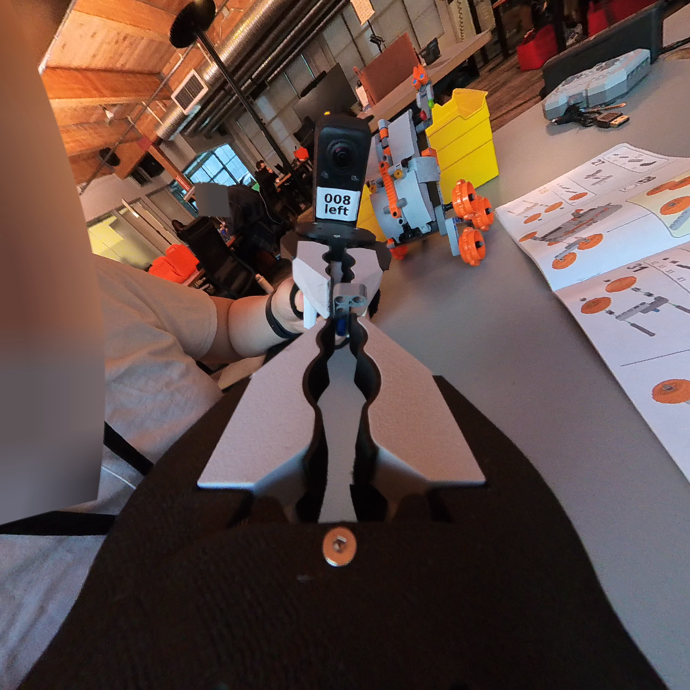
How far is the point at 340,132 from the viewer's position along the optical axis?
0.222 meters

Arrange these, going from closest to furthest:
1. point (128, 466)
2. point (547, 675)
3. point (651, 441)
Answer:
point (547, 675) → point (651, 441) → point (128, 466)

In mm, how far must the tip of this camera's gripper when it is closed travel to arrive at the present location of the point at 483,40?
1675

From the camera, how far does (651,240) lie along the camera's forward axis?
19.9 cm

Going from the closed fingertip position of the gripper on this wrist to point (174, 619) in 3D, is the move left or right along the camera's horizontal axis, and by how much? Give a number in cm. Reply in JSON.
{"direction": "left", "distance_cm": 2.3}

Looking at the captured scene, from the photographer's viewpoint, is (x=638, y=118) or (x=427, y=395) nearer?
(x=427, y=395)

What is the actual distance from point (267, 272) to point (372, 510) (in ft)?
12.353

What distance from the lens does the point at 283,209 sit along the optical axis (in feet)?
11.783

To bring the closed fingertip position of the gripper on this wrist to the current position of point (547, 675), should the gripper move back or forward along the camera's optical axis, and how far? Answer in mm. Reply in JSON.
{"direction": "back", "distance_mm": 115}

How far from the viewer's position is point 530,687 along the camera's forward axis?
0.037 m

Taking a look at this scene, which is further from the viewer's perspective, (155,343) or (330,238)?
(155,343)

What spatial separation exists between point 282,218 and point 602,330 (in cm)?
353.2

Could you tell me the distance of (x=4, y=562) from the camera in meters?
0.190

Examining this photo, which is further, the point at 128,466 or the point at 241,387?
the point at 128,466

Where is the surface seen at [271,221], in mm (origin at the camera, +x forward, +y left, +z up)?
(3334, 842, 1426)

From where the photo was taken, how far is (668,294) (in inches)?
6.72

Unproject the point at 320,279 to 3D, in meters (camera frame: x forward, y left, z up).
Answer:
(0.176, 0.015, 0.040)

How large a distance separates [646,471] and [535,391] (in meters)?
0.061

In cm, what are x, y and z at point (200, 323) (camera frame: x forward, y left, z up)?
(42.0, 21.0, 3.1)

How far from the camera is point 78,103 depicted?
13.025ft

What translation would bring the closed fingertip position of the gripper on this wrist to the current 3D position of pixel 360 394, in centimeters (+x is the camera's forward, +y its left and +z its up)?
(12.6, -1.6, -6.0)

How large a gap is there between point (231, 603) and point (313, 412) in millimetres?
44

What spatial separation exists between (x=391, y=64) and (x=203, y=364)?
2759 millimetres

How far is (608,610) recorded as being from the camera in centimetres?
4.6

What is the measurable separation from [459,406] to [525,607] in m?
0.046

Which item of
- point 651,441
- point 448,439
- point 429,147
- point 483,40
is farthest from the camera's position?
point 483,40

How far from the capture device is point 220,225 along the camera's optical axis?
11.792 ft
